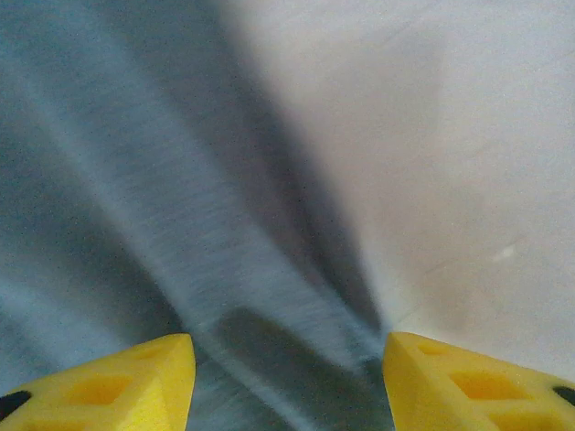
Measured from the camera, the spot at pixel (156, 30) is 3.2 inches away.
The real-world distance between the spot at pixel (156, 30) and the spot at pixel (282, 75) is approximately 1.2 inches.
From the viewpoint of this photo, the spot at pixel (87, 99) is 3.3 inches away.
The picture puts the spot at pixel (463, 195) at a depth of 3.4 inches.
distance from the spot at pixel (463, 195) to the spot at pixel (191, 141) is roughly 2.6 inches
Seen from the camera, the spot at pixel (325, 265) lies at a depth of 3.7 inches.
The spot at pixel (33, 208) sits 3.6 inches from the camera.
